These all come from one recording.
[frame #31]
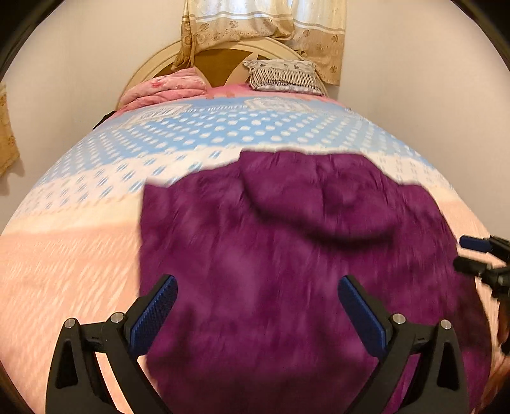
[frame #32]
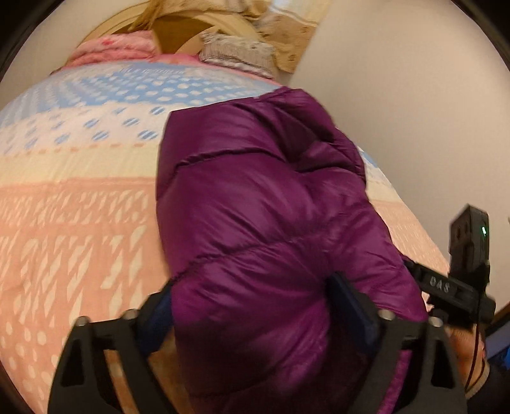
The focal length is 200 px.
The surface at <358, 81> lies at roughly 1.296 meters from the camera.
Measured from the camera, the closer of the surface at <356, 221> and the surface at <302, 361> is the surface at <302, 361>.
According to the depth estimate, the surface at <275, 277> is 0.087 meters from the camera.
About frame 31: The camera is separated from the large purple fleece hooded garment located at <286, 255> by 0.195 meters.
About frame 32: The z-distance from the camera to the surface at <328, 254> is 0.105 meters.
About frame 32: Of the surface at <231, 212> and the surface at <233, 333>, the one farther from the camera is the surface at <231, 212>.
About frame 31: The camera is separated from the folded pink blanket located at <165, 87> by 0.927 meters.
